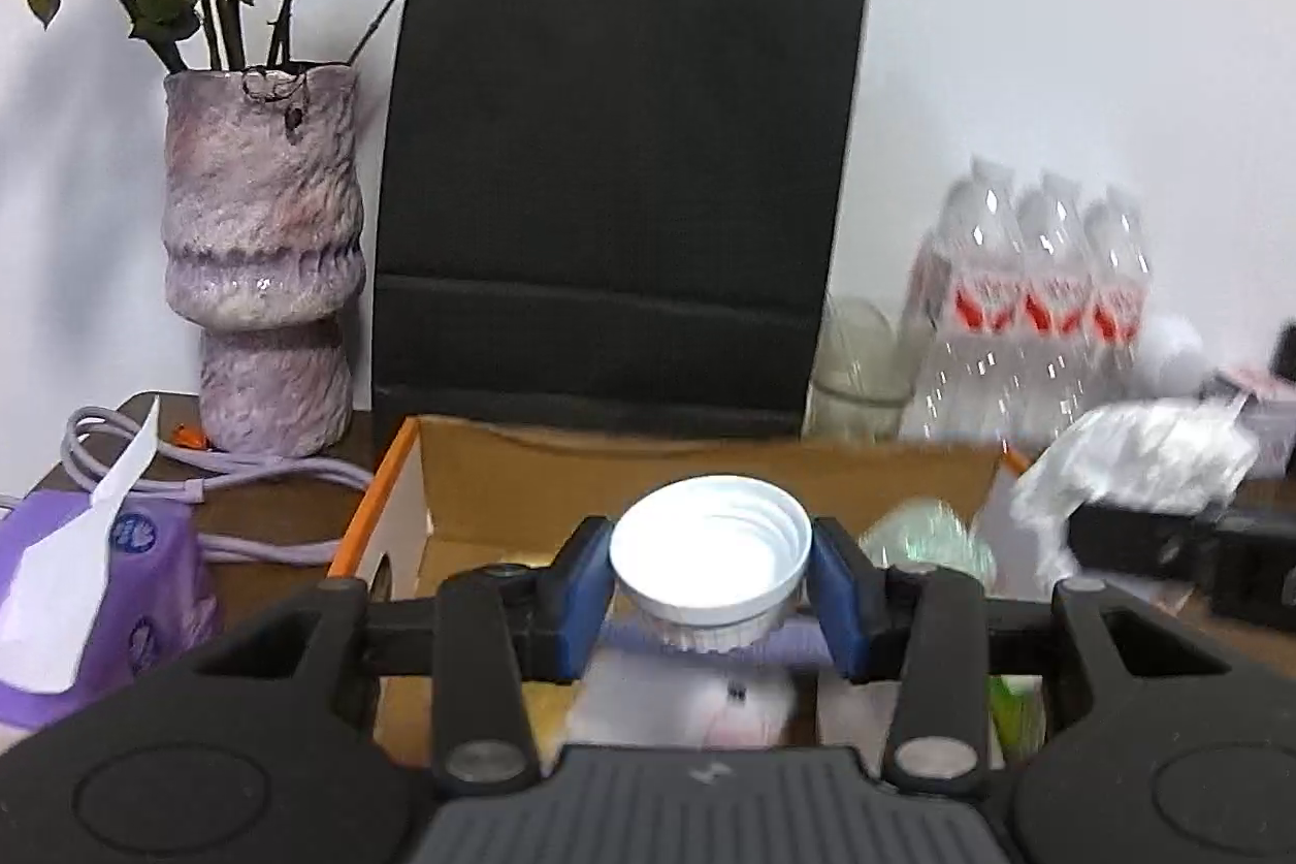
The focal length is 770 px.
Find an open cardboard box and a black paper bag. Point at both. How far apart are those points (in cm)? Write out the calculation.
Open cardboard box: at (536, 491), depth: about 38.6 cm
Black paper bag: at (618, 182), depth: about 40.9 cm
Offset across the image: about 16.9 cm
Depth offset = 40.9 - 38.6 = 2.3 cm
Distance = sqrt(offset across the image^2 + depth offset^2) = sqrt(16.9^2 + 2.3^2) = 17.1 cm
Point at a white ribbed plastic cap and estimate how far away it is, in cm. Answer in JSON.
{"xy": [711, 564], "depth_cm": 13.7}
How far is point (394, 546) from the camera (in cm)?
31.2
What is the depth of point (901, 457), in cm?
40.9
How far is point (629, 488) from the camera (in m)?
0.39
